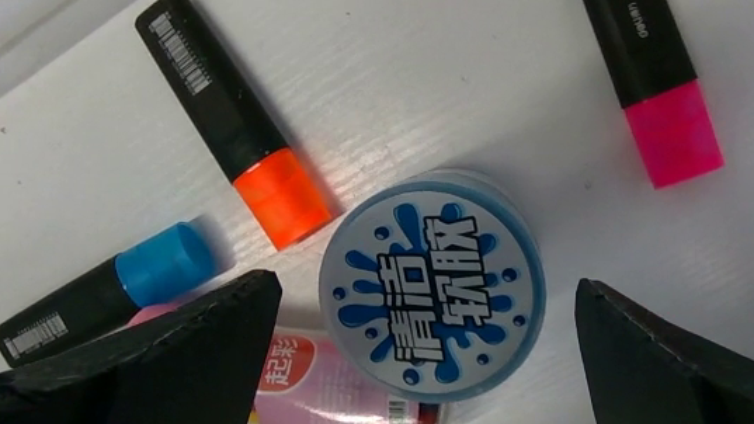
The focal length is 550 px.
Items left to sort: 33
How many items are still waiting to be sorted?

There are 33 items left to sort.

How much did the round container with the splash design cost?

I can't tell its cost, as no price can be seen in the photo.

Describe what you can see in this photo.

Three black markers with orange, blue and pink caps lie on a pale surface around a round container whose lid has a blue splash design and Chinese characters. A pink package with a red label is partly hidden beside the container. Two dark gripper fingers reach in from the bottom of the view.

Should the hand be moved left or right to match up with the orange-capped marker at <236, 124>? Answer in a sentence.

The orange-capped marker at <236, 124> is positioned to the gripper's left.

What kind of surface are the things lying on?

They are on a flat, whitish, slightly shiny surface with a few small dark specks.

